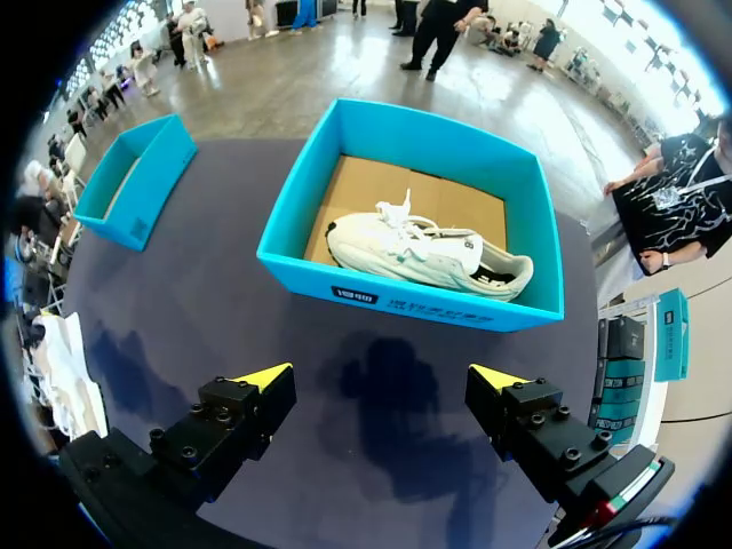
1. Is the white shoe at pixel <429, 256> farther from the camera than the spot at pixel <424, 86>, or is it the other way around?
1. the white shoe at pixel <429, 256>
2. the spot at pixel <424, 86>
2
